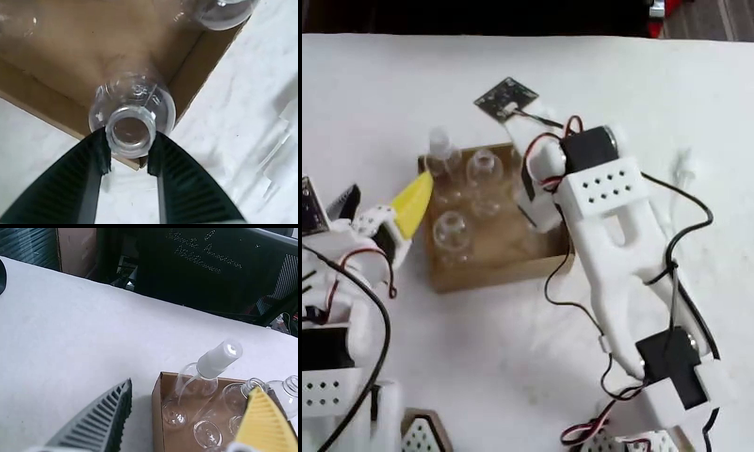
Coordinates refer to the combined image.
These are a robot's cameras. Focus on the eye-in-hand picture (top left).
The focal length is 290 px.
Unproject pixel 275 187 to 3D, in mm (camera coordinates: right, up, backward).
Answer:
(119, -72, -279)

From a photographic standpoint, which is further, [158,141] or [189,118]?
[189,118]

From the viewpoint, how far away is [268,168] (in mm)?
274

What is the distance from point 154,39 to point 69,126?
97mm

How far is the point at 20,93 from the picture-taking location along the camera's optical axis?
188 millimetres

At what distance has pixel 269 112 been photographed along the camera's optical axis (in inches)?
10.34

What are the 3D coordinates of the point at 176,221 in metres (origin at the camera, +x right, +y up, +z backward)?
(0.008, -0.033, -0.088)

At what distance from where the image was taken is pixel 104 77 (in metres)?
0.23

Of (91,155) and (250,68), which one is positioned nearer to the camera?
(91,155)

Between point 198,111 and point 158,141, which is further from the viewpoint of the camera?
point 198,111

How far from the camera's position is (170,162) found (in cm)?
11.8

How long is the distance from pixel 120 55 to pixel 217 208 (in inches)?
6.49

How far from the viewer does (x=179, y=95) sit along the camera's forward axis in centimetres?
21.2

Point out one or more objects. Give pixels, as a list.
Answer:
- held bottle [133,100]

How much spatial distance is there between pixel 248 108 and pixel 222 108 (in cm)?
2.3

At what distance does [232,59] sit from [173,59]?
0.170 ft

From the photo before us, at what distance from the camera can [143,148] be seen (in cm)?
13.6

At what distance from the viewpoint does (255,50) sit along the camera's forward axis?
0.821 ft
